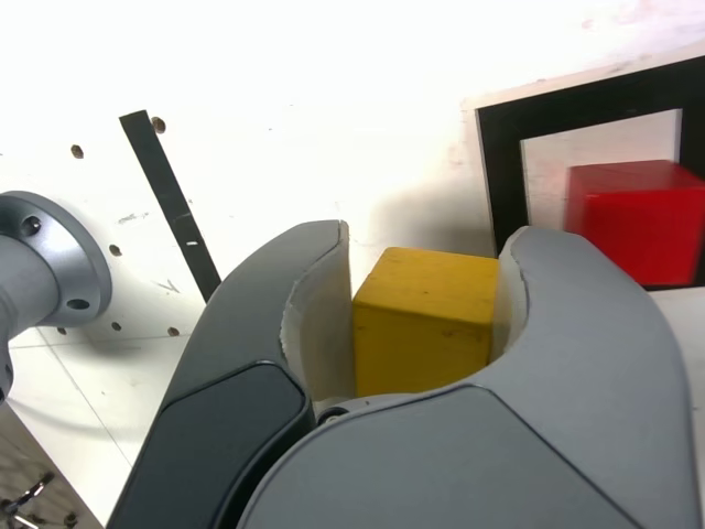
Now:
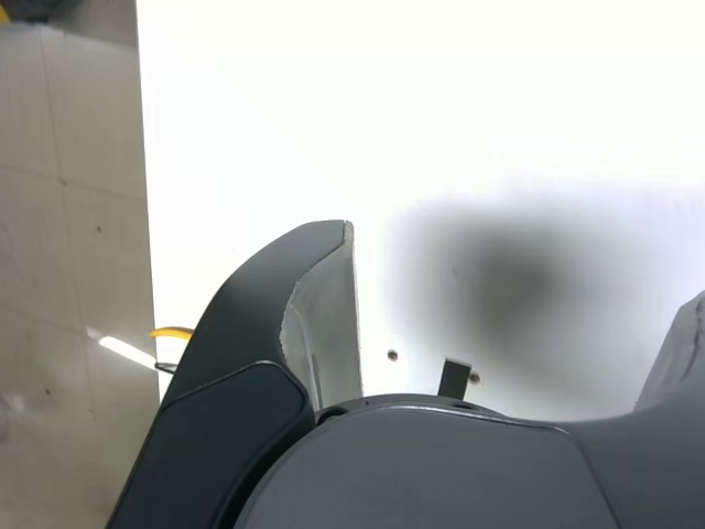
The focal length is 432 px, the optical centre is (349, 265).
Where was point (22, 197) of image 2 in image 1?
out of view
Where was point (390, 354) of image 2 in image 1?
[74, 151]
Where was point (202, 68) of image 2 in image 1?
out of view
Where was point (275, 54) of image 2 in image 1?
out of view
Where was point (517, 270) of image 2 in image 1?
out of view
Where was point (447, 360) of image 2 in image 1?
[121, 119]
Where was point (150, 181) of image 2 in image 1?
out of view
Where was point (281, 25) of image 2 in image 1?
out of view
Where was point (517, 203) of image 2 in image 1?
out of view
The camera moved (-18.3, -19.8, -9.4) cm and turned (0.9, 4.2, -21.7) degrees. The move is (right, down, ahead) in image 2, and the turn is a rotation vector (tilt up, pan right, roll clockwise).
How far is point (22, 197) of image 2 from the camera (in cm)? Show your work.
Match in image 1: out of view, so can't triangulate
Estimated depth ≈ 156.0 cm
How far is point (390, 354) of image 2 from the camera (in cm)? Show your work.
Match in image 1: (74, 151)
Lens distortion: small
With the camera's turn undone = (74, 151) rotated by (-0.9, -4.2, 21.7) degrees = (94, 50)
Disparity in y = 50 - 354 = -304 px
Pixels from centre = 50 - 265 = -215 px
Depth = (focal length * move down - pixels from centre * move ahead) / disparity = (432 * (-19.8) - (-215) * (-9.4)) / (-304) = (-8553.6 - 2021) / (-304) = -10574.6 / (-304) = 34.8 cm
